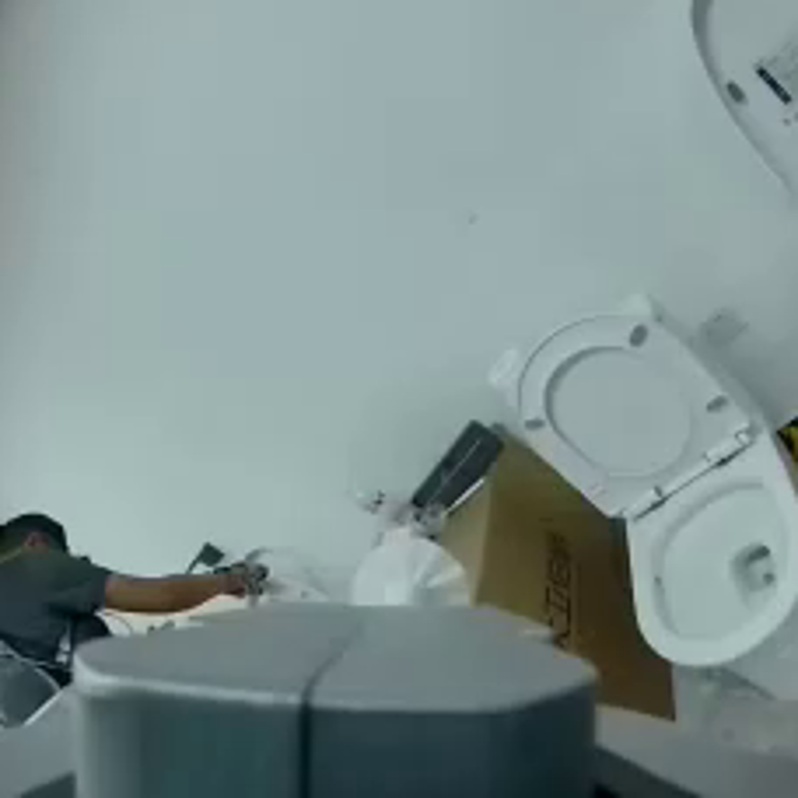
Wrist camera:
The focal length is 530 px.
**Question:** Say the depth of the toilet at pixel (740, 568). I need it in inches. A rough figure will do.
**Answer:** Approx. 39 inches.

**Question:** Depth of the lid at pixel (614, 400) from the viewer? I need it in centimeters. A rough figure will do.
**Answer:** Approx. 97 centimeters.

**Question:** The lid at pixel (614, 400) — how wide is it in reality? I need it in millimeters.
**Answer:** Approx. 352 millimeters.

